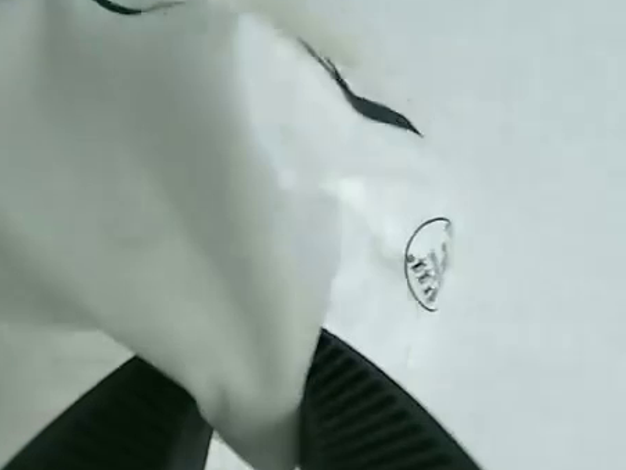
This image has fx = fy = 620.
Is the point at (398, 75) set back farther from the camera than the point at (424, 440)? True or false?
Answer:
true
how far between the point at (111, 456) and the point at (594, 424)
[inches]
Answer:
Roughly 7.1 inches.
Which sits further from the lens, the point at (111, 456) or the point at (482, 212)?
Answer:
The more distant is the point at (482, 212).
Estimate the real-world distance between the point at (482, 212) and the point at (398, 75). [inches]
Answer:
I get 2.0 inches.
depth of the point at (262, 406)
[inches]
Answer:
Depth: 4.7 inches.
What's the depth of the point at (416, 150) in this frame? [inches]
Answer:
I'd estimate 7.4 inches.
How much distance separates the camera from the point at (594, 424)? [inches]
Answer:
About 8.4 inches.
